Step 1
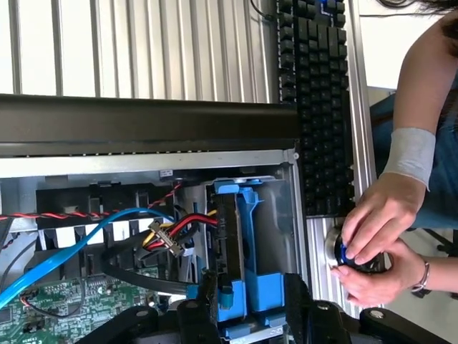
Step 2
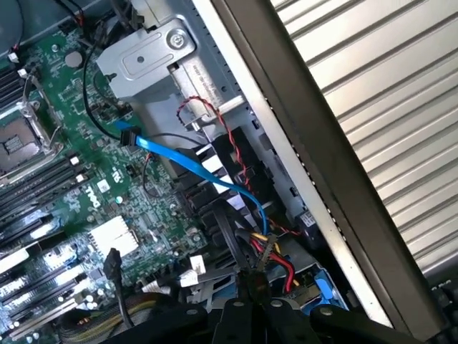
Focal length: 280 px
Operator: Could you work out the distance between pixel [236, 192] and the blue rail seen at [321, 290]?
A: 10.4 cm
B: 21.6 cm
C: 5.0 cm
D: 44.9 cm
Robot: A
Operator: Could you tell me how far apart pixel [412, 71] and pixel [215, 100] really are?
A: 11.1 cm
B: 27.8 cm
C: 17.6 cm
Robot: B
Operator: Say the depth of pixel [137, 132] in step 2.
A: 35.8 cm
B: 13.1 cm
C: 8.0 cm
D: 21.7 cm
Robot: D
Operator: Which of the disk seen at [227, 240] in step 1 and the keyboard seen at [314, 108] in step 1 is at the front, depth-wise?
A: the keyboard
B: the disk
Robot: B
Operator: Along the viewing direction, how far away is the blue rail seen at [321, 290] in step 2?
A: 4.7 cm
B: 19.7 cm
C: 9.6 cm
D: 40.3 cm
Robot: B
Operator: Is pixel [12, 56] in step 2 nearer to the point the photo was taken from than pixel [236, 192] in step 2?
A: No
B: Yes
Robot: A
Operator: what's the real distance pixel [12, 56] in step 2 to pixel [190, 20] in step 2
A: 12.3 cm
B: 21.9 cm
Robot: B
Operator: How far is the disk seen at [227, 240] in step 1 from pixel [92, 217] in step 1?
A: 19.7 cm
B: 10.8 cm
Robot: B
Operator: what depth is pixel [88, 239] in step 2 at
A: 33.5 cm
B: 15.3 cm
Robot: A
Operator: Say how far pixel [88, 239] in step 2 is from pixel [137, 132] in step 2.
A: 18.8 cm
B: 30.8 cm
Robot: A
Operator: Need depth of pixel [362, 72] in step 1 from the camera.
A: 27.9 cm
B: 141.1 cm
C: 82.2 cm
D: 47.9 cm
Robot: D
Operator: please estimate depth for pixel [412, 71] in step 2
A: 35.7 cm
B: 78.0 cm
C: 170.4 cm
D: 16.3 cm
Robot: A
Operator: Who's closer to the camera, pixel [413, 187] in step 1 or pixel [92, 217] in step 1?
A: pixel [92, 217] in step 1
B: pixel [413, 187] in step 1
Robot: A
